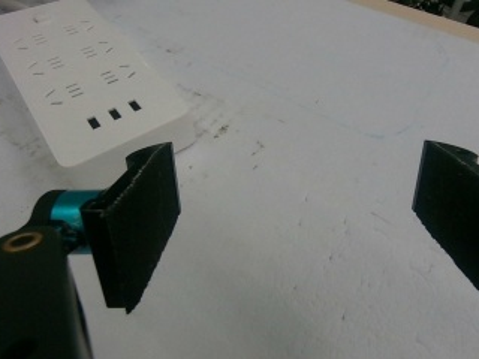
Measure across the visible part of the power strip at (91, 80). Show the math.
True size: about 8.4 cm
Opposite edges: (32, 112), (138, 56)
Size in the image = sqrt((138 - 32)^2 + (112 - 56)^2) = 120 px
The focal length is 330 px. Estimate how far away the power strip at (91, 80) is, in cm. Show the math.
Distance = focal length * true size / size in the image = 330 * 8.4 / 120 = 23.1 cm
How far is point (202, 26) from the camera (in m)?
0.343
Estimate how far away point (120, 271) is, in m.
0.073
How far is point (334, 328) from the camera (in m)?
0.163
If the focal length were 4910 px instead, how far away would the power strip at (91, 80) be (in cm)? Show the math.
Distance = focal length * true size / size in the image = 4910 * 8.4 / 120 = 343.7 cm
